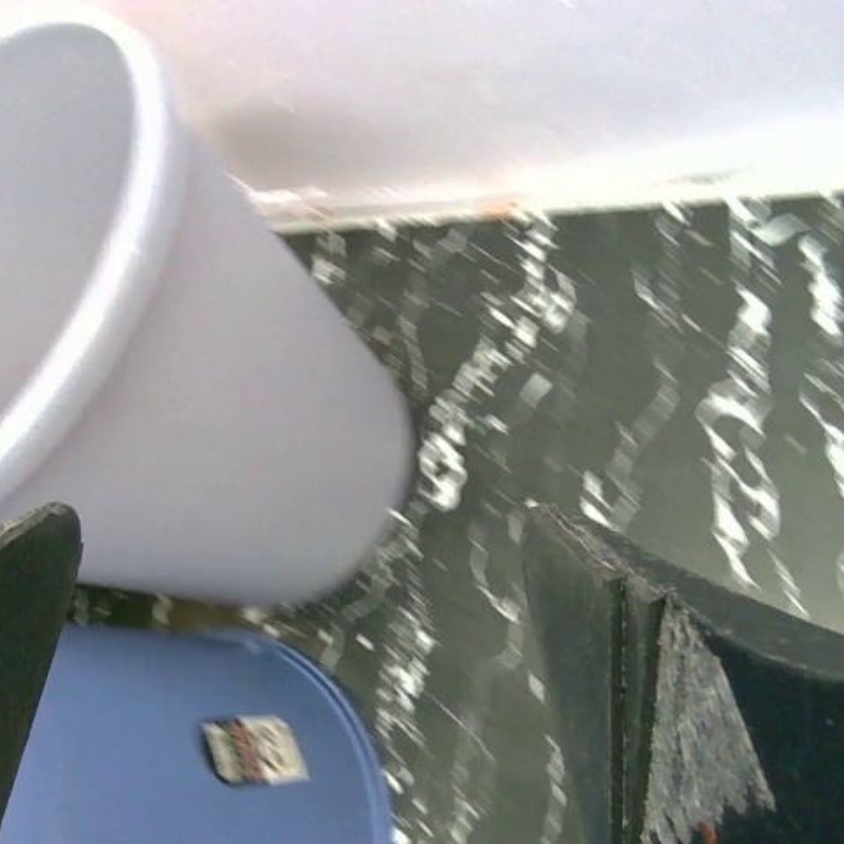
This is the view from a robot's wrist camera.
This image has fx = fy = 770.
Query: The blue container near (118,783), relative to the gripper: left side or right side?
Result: left
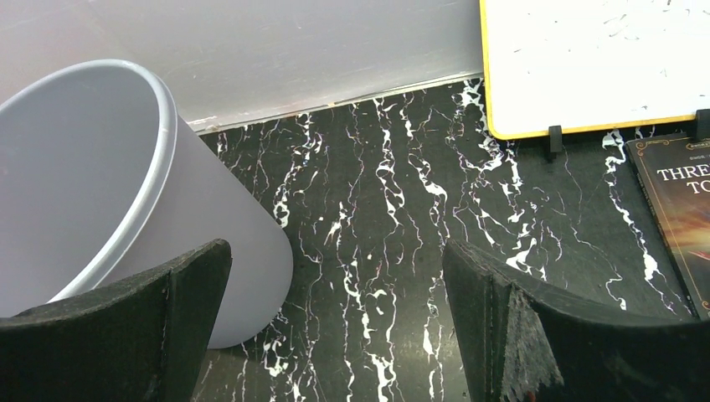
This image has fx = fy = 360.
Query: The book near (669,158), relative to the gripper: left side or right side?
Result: right
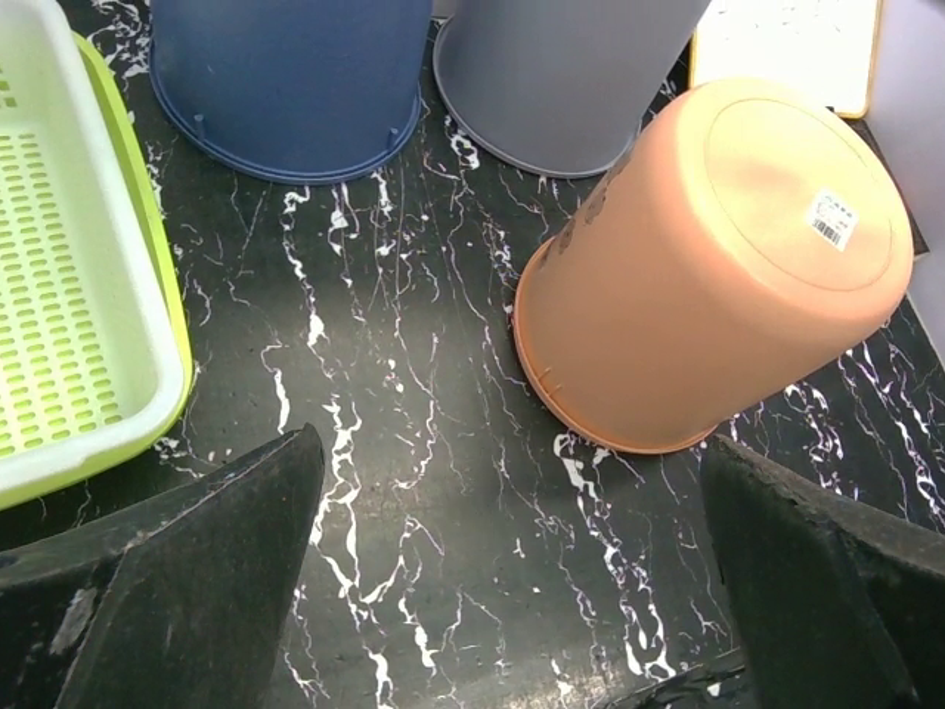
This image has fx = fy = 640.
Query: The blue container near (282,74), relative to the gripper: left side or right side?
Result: left
